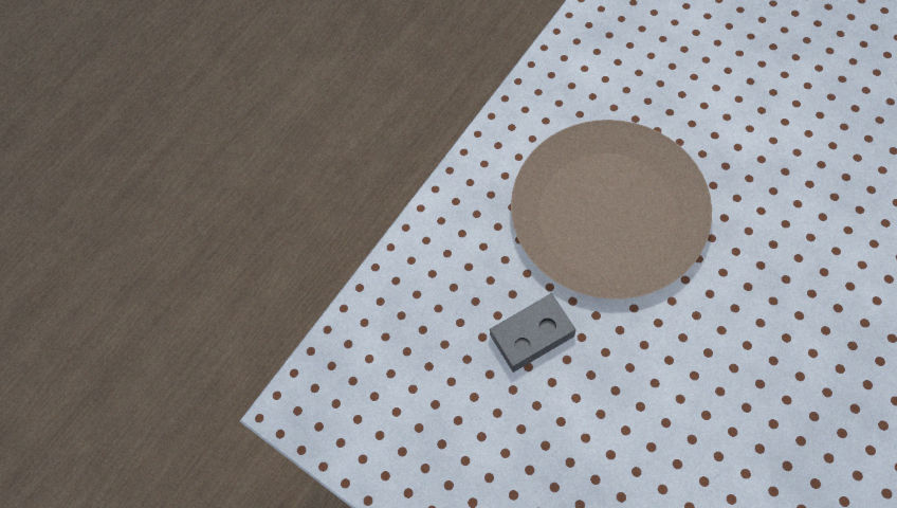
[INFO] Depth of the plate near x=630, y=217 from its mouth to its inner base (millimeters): 21 millimetres
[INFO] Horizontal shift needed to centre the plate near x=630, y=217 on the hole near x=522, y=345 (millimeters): 174 millimetres
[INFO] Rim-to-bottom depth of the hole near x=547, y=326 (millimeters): 8 millimetres
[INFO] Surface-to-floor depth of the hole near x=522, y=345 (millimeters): 5 millimetres
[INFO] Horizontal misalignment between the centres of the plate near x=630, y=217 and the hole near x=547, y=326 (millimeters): 145 millimetres
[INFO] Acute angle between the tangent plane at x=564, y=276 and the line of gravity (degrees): 53 deg
